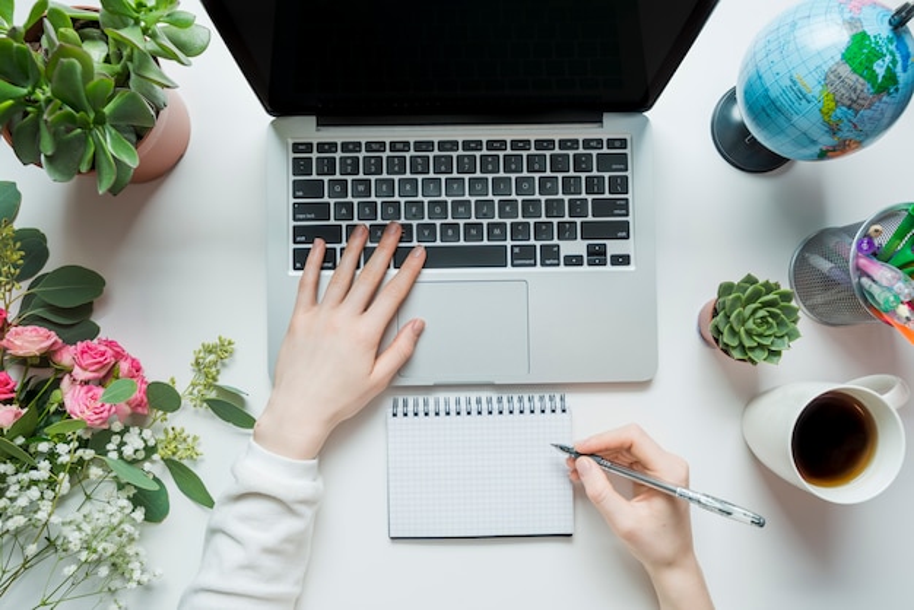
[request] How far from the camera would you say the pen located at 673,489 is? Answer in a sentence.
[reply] Along the camera's viewing axis, the pen located at 673,489 is 69.4 cm out.
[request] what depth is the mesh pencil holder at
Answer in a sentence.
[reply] The depth of the mesh pencil holder is 71.1 cm.
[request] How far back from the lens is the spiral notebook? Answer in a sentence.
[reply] Relative to the camera, the spiral notebook sits at a depth of 73.8 cm.
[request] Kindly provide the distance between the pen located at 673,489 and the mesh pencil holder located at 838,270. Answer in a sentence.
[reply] distance from the pen located at 673,489 to the mesh pencil holder located at 838,270 is roughly 20.3 cm
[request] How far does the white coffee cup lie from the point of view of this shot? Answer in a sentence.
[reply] From the viewpoint of this photo, the white coffee cup is 71.6 cm away.
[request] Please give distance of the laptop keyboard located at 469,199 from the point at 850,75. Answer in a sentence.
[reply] Measured point to point, the laptop keyboard located at 469,199 and the point at 850,75 are 27.5 cm apart.
